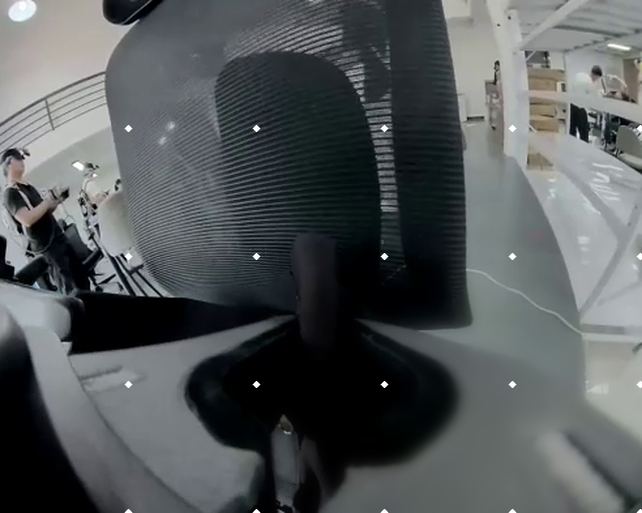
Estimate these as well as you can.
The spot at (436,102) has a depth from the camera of 9 centimeters.
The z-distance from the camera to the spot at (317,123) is 11 centimeters.
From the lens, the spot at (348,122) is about 11 centimeters away.
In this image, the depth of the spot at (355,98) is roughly 10 centimeters.
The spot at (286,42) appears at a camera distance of 9 centimeters.
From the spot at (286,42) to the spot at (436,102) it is 12 centimeters.
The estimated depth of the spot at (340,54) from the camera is 9 centimeters.
